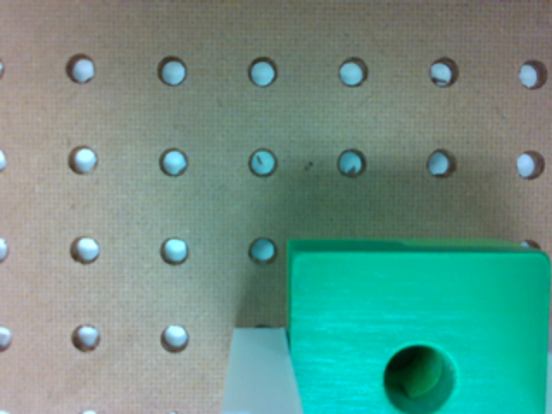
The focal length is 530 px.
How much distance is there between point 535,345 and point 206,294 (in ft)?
0.280

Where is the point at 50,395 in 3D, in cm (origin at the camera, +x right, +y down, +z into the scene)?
(-6.5, 5.5, 15.4)

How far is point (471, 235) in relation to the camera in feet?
0.499

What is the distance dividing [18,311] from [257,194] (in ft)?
0.249

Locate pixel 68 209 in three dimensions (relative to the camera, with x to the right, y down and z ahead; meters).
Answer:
(-0.059, 0.001, 0.150)

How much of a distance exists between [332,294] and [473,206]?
57 mm

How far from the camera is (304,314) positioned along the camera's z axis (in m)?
0.121

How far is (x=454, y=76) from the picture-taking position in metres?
0.150

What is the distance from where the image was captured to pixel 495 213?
0.152 metres

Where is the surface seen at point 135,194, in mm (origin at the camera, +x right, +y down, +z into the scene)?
(-40, -3, 150)

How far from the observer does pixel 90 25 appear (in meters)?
0.147

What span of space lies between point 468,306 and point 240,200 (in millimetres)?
66

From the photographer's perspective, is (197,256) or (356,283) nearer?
(356,283)

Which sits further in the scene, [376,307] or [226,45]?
[226,45]

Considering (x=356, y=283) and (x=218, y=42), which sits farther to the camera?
(x=218, y=42)

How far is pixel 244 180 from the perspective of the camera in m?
0.150

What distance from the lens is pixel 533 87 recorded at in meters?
0.151

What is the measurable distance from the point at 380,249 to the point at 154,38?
0.084 m

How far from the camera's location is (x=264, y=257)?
0.504 ft

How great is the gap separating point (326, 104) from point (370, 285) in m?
0.055

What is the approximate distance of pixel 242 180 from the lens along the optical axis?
15.0 cm
